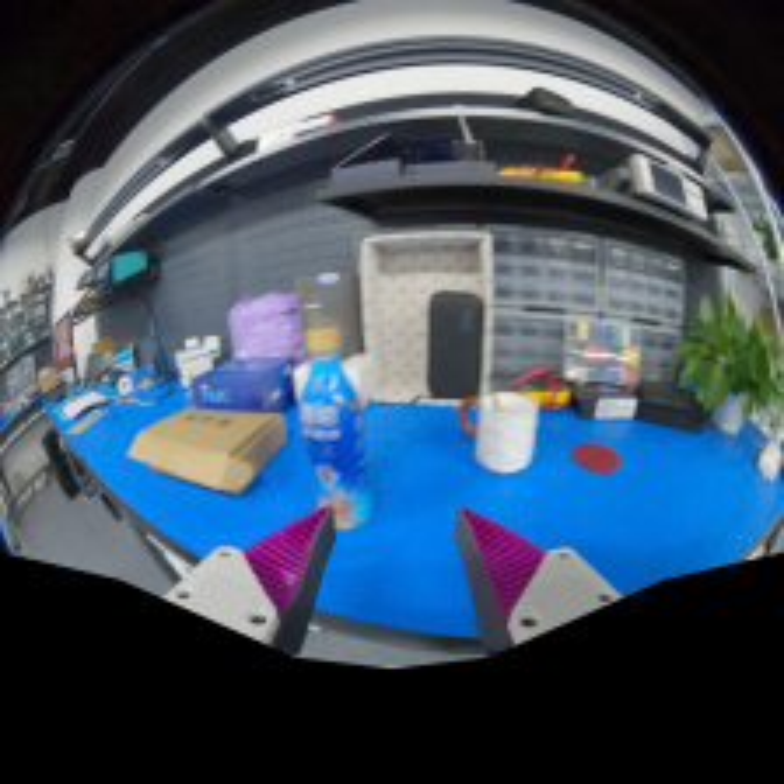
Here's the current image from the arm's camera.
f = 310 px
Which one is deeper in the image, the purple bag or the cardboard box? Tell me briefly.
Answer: The purple bag, by depth.
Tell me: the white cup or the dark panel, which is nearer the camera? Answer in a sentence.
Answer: The white cup is nearer the lens.
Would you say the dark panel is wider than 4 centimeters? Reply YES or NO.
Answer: YES
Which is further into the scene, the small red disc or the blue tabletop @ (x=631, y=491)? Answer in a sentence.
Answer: The more distant is the small red disc.
